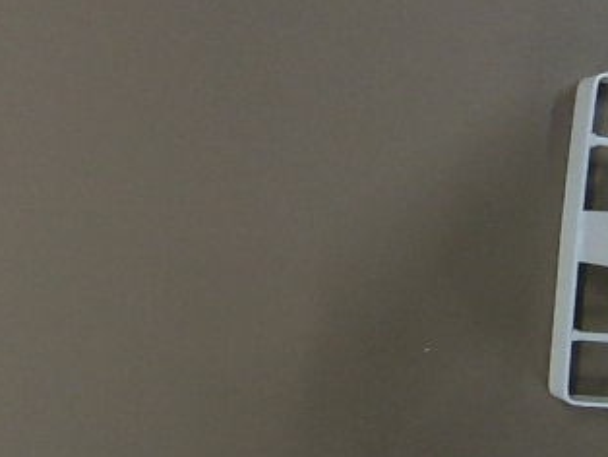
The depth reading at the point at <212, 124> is 37 cm.
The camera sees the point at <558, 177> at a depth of 39 cm.
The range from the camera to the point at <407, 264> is 38 cm.
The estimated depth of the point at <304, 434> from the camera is 37 cm.
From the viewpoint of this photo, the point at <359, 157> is 38 cm away.
